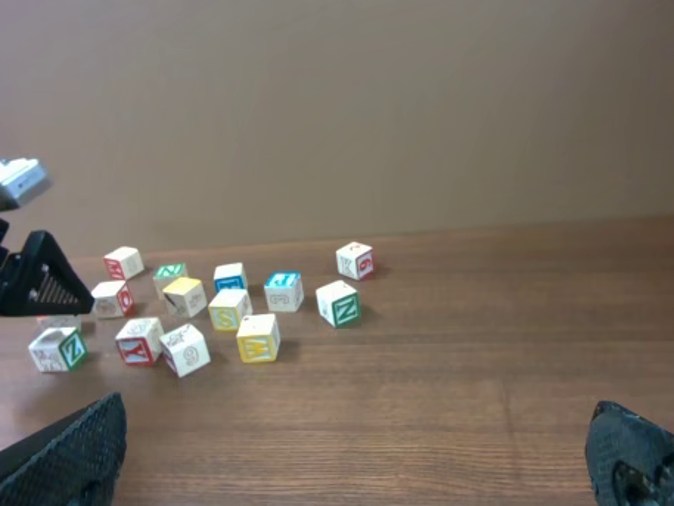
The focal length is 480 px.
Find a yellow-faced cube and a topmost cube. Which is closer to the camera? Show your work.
Yellow-faced cube: pixel (232, 307), depth ≈ 45.6 cm
Topmost cube: pixel (356, 255), depth ≈ 52.6 cm
Comparison: 45.6 < 52.6
Closer: yellow-faced cube
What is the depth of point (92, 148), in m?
0.62
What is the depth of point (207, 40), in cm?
54.9
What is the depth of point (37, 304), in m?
0.35
